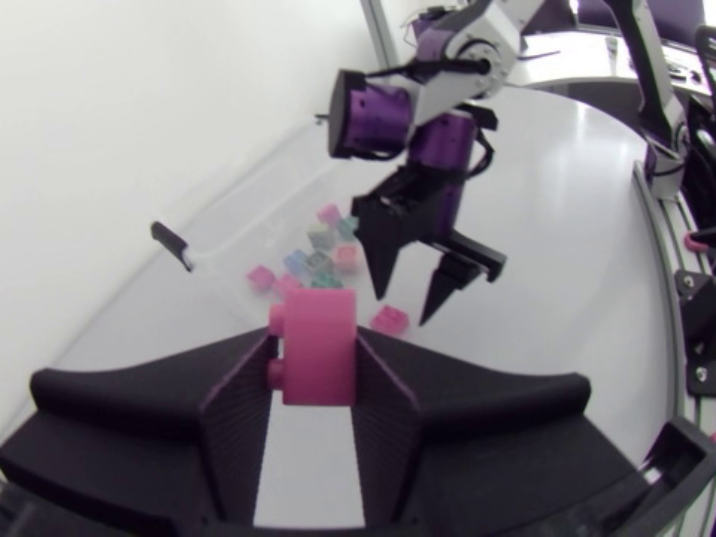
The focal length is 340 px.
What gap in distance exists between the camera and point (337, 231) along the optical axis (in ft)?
1.28

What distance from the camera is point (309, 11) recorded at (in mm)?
907

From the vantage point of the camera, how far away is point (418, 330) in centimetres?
37.7

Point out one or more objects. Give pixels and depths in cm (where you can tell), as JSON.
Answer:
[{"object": "container", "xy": [237, 236]}, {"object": "held brick", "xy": [322, 346], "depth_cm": 9.6}]

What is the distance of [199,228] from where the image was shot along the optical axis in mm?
408

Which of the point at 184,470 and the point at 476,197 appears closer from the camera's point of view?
the point at 184,470

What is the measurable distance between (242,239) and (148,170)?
0.50m

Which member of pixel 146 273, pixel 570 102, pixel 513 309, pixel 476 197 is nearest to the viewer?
pixel 513 309

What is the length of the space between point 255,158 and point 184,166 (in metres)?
0.32

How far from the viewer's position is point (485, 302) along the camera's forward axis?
0.38 m

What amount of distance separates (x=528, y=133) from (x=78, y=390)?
79.9 centimetres

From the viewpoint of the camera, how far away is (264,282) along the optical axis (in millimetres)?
317

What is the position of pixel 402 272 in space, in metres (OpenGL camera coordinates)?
(0.059, -0.005, -0.450)

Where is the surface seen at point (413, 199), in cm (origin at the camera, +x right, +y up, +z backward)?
(4.4, 5.3, -25.7)

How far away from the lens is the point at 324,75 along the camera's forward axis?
41.14 inches

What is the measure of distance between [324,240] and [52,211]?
20.09 inches

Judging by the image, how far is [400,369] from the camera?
0.06 m

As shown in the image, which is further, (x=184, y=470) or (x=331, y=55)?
(x=331, y=55)
